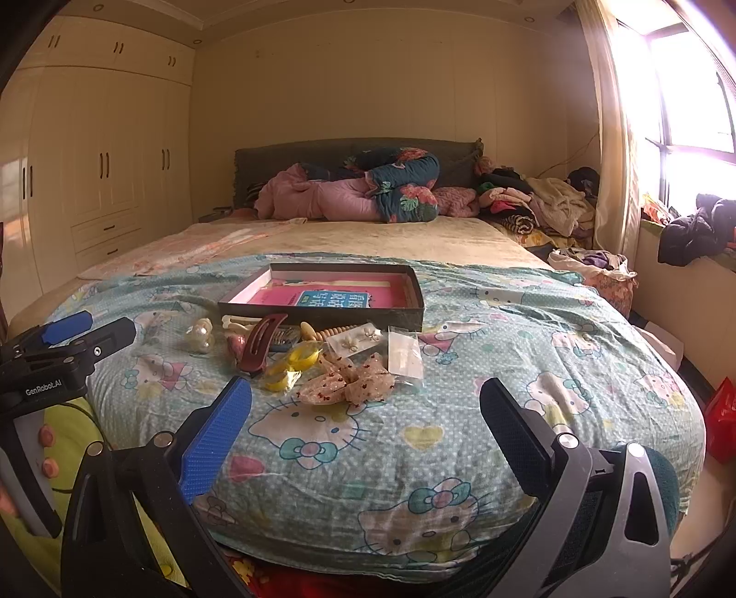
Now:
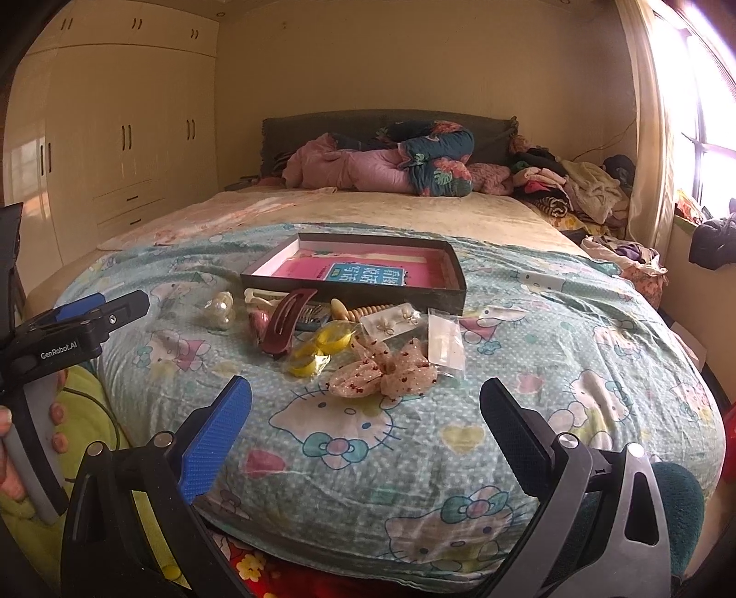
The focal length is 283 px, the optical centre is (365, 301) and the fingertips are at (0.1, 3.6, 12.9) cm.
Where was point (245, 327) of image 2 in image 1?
[224, 350]
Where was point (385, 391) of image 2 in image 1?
[349, 398]
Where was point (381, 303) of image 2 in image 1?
[345, 324]
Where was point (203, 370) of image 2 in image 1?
[187, 389]
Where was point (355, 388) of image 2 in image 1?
[323, 396]
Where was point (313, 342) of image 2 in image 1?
[285, 361]
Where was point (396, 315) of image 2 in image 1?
[359, 334]
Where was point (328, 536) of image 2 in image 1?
[307, 532]
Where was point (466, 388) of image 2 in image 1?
[425, 394]
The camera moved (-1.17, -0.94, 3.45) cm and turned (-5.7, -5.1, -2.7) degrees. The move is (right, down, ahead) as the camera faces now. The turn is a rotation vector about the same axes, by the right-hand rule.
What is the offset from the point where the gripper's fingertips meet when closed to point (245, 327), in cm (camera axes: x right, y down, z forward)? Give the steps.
Same point in image 1: (224, 350)
Lens distortion: too large to triangulate
Depth ~ 32.9 cm
Right of the camera ~ -14.9 cm
Down from the camera ~ 3.2 cm
From the fingertips = (right, down, depth) - fingertips = (-14.9, 3.2, 32.9) - (0.1, 3.6, 12.9) = (-15.0, -0.4, 20.0) cm
Between the fingers? no
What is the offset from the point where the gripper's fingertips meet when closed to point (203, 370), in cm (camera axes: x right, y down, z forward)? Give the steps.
Same point in image 1: (187, 389)
Lens distortion: too large to triangulate
Depth ~ 26.1 cm
Right of the camera ~ -17.4 cm
Down from the camera ~ 7.4 cm
From the fingertips = (right, down, depth) - fingertips = (-17.4, 7.4, 26.1) - (0.1, 3.6, 12.9) = (-17.5, 3.8, 13.2) cm
Between the fingers? no
